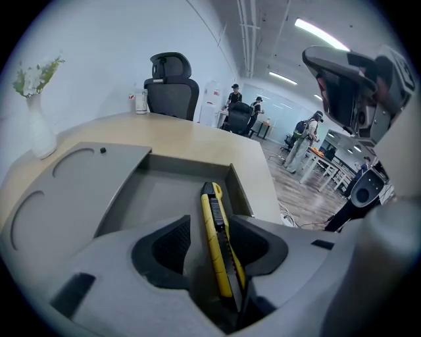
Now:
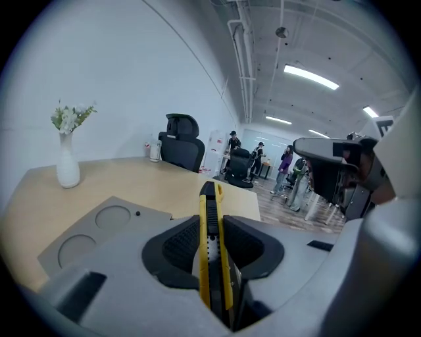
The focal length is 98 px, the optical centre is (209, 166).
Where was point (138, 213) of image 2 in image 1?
[103, 150]
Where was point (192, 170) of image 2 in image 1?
[185, 119]
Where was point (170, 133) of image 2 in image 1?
[156, 77]
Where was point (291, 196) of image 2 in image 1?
[289, 158]
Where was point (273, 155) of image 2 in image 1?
[273, 115]
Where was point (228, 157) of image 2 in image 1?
[226, 113]
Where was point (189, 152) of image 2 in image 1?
[180, 96]
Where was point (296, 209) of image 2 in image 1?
[292, 171]
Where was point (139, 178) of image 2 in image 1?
[122, 128]
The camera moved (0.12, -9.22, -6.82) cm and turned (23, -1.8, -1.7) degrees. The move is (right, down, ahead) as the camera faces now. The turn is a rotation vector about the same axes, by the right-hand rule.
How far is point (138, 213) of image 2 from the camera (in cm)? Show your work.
Same point in image 1: (103, 150)
Lens distortion: too large to triangulate
Depth ≈ 18.2 cm
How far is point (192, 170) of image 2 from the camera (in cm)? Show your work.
Same point in image 1: (185, 119)
Lens distortion: small
Corrected for the turn = (185, 119) rotated by (-23, 1.8, 1.7) degrees = (191, 161)
Parallax in y = 161 - 170 = -9 px, too small to triangulate
Depth ≈ 77.4 cm
